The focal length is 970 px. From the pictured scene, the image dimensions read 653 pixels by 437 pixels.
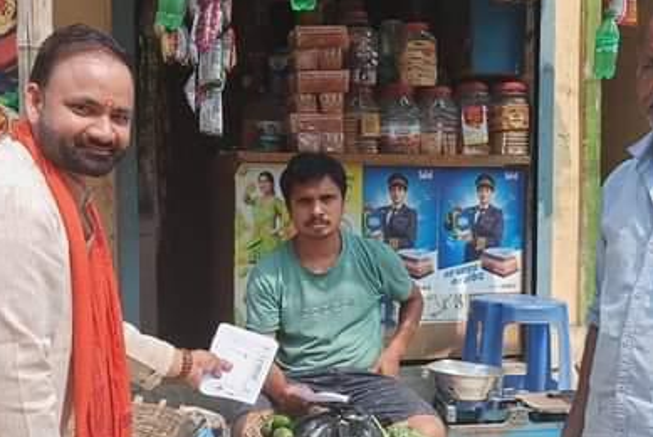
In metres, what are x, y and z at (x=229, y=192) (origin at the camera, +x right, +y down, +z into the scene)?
(-0.51, -0.14, 5.11)

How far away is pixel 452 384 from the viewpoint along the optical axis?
398 centimetres

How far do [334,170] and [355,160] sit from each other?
106 centimetres

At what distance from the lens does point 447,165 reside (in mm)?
5173

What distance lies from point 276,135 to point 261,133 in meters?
0.08

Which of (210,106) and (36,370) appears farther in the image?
(210,106)

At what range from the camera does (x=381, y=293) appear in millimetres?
4192

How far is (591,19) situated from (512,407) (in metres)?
2.55

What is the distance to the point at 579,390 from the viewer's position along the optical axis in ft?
8.76

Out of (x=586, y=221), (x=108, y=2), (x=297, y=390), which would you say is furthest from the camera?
(x=586, y=221)

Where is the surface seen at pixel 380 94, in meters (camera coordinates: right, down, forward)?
(0.28, -0.65, 5.17)

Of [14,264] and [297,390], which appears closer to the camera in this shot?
[14,264]

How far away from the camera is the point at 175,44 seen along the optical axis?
401 centimetres

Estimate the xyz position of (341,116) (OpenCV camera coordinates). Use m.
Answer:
(0.08, -0.51, 4.89)

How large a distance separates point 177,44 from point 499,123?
77.5 inches

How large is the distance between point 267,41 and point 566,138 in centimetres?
190

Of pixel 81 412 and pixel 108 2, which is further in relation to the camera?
pixel 108 2

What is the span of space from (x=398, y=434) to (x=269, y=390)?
1.84 ft

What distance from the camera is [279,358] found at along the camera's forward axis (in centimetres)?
401

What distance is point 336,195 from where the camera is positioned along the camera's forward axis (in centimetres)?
395

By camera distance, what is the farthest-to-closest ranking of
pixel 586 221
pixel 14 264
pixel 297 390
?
pixel 586 221 → pixel 297 390 → pixel 14 264

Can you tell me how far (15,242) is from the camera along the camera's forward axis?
206 cm

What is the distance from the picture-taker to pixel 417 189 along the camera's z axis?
5153mm
